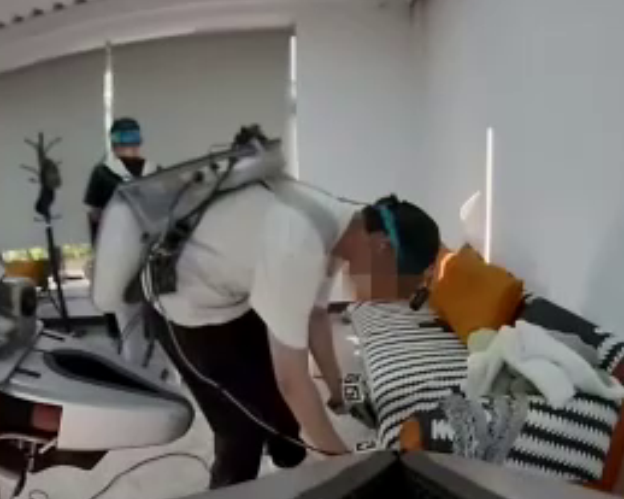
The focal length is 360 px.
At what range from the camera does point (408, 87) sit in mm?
2833

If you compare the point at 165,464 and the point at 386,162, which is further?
the point at 386,162

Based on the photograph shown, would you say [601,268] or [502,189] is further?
[502,189]

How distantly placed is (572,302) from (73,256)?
3906mm

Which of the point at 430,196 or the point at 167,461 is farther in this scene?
the point at 430,196

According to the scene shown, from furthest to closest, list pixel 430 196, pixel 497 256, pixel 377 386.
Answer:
1. pixel 430 196
2. pixel 497 256
3. pixel 377 386

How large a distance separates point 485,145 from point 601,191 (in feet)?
2.84

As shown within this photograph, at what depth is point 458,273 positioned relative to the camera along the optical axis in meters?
1.63

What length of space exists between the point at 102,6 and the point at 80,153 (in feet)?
4.20

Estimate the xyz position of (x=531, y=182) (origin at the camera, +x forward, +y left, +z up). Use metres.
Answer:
(1.264, -0.861, 0.285)

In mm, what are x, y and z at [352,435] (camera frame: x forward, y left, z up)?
(1471, -155, -813)

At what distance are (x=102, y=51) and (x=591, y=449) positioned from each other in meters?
4.20

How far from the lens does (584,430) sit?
2.094ft

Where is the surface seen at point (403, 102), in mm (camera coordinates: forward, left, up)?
(2855, -724, 1241)

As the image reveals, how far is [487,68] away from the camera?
1595 mm

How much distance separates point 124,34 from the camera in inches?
114.93

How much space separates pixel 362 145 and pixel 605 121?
2214 mm

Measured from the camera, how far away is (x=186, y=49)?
3007 mm

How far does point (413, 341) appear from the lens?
60.30 inches

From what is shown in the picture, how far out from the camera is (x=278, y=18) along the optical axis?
284.6 cm

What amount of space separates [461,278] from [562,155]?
2.404ft

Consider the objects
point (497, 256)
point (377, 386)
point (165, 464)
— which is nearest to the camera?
point (377, 386)

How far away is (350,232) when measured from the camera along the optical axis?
2.840 ft
